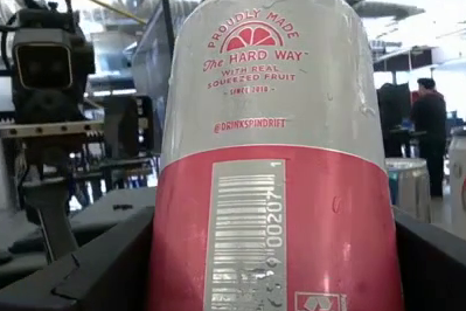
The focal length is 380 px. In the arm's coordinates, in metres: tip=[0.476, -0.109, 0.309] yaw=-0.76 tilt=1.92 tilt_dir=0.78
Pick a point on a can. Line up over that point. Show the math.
Can: pixel (275, 178)
Where the gripper would land: (272, 219)
Gap right in the image ≈ -0.001 m
Gap up in the image ≈ -0.028 m (measured parallel to the ground, though from here the point appears above the landing spot)
Image right, in the arm's axes = (cos(yaw), sin(yaw)) = (cos(-0.76), sin(-0.76)) = (0.725, -0.689)
Image up, in the arm's axes = (-sin(yaw), cos(yaw)) = (0.689, 0.725)
Move = gap right × image right + gap up × image up = -0.001 × (0.725, -0.689) + (-0.028) × (0.689, 0.725) = (-0.020, -0.020) m
Goal = tip + move = (0.476, -0.109) + (-0.020, -0.020) = (0.456, -0.129) m
Distance to move = √((-0.020)² + (-0.020)²) = 0.028 m
Already lined up (within 0.02 m)? 0.028 ≥ 0.02, so no
